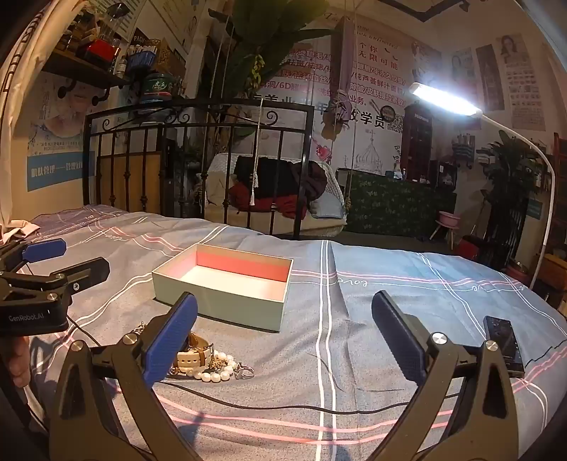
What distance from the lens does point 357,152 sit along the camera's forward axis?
2.664 metres

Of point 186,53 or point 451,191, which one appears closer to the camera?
point 186,53

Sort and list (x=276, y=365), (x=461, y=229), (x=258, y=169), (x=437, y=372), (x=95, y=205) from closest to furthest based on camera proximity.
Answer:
(x=437, y=372) < (x=276, y=365) < (x=95, y=205) < (x=258, y=169) < (x=461, y=229)

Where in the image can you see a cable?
(283,406)

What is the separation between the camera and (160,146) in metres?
0.920

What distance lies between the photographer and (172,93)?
1232 mm

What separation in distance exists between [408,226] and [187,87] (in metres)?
3.222

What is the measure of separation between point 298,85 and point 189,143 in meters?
1.553

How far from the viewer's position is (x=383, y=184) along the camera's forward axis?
2.391 m

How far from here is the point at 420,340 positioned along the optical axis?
0.204 ft

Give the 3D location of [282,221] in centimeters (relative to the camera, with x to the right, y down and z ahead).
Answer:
(0.1, -5.8, 150.3)

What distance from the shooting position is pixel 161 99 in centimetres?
115.9

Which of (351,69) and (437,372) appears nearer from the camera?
(437,372)

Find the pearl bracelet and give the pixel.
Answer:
(215, 371)

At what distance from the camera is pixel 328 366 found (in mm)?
205

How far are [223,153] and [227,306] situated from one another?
188.7cm

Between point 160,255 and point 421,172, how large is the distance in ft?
10.977

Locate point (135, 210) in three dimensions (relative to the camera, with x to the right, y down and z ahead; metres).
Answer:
(-0.772, -0.098, 0.961)

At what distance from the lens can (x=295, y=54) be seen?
7.262 feet
